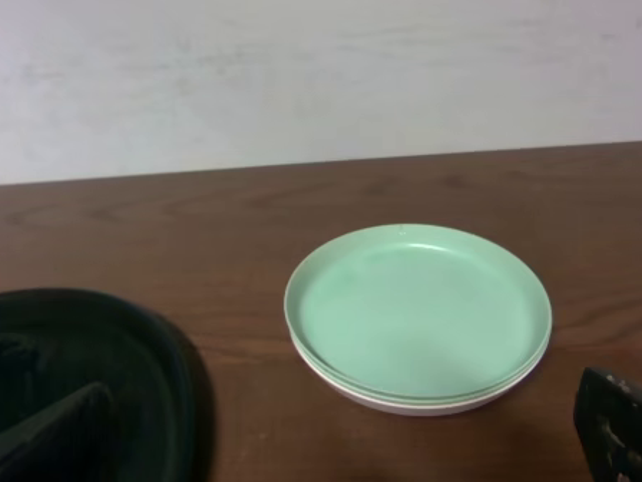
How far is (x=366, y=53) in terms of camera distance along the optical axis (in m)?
0.528

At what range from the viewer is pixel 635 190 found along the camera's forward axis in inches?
18.69

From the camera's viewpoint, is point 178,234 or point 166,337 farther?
point 178,234

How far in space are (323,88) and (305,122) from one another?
0.048 meters

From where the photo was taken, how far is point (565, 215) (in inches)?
17.61

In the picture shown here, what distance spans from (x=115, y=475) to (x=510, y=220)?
0.387 m

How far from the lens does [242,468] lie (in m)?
0.265

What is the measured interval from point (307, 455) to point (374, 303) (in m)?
0.129

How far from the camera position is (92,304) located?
0.380 meters

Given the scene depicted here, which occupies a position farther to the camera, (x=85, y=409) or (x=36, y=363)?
(x=36, y=363)

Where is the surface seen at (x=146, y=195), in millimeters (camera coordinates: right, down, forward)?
(-216, -56, 582)

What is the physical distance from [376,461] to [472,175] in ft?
1.226

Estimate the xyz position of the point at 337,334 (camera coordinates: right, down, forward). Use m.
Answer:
(0.012, 0.068, 0.336)

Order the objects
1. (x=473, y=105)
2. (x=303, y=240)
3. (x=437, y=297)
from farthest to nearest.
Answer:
1. (x=473, y=105)
2. (x=303, y=240)
3. (x=437, y=297)

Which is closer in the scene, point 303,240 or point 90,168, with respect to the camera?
point 303,240

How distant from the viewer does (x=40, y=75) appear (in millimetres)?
568

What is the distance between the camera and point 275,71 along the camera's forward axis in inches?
21.48

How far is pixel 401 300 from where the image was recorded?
35.9 cm

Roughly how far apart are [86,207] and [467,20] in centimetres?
49.3

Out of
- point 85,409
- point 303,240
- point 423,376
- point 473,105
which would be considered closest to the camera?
point 85,409

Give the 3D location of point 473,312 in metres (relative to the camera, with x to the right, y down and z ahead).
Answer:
(0.113, 0.052, 0.339)

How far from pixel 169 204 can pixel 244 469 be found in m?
0.367

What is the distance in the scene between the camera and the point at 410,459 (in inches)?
10.11
